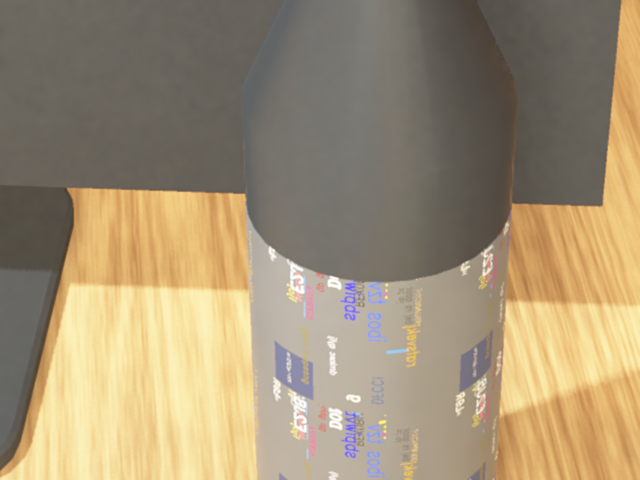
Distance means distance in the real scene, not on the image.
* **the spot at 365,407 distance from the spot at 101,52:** 0.166 m
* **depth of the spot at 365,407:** 0.629 m
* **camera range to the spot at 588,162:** 0.736 m
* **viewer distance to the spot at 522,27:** 0.703 m
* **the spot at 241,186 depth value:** 0.753 m
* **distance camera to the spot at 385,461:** 0.642 m
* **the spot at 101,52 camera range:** 0.721 m
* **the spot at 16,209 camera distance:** 0.847 m
